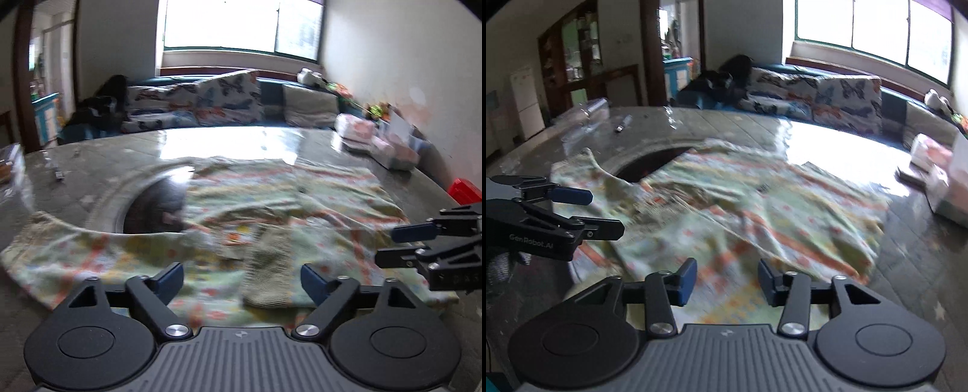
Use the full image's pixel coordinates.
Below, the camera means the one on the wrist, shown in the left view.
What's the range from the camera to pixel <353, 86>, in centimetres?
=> It's about 205.1 cm away.
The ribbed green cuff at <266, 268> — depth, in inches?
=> About 7.7 in from the camera.
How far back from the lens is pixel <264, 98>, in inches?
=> I'd estimate 73.5 in.
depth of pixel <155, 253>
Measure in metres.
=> Estimated at 0.205 m.
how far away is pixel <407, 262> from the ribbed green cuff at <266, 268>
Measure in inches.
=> Estimated: 4.8 in.
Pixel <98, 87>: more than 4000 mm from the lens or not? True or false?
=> false
